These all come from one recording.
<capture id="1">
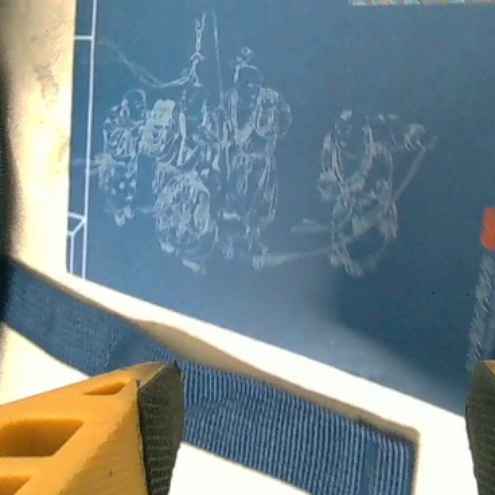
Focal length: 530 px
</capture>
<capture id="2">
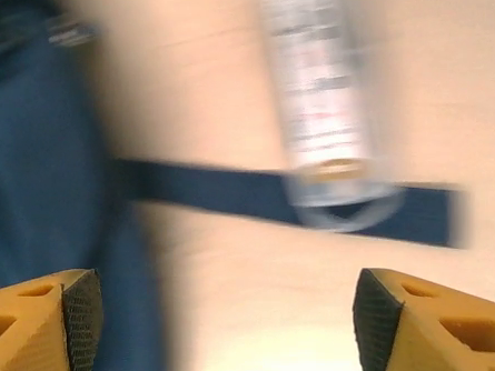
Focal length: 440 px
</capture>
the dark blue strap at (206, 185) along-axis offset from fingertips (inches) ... 5.0
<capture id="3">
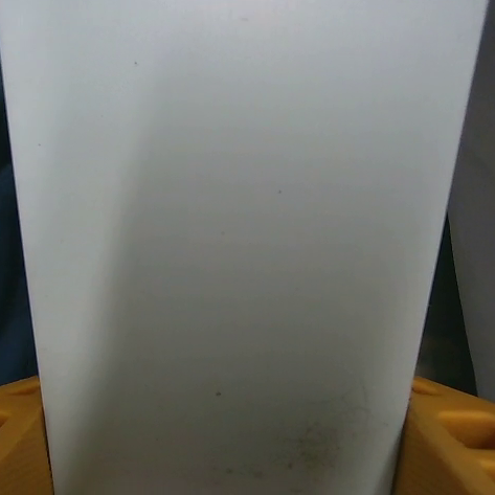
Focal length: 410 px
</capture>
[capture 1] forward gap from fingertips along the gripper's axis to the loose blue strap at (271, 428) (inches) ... 0.9
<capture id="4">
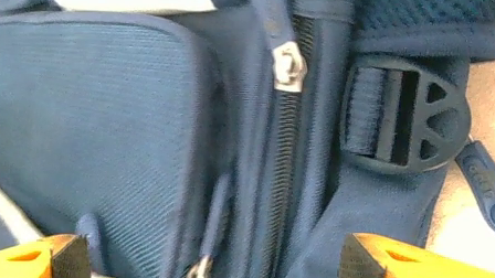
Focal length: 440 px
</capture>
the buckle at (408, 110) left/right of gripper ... right
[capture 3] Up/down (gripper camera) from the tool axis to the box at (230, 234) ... up
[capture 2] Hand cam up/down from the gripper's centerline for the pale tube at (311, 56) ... up
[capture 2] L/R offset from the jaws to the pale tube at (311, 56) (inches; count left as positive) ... -1.4
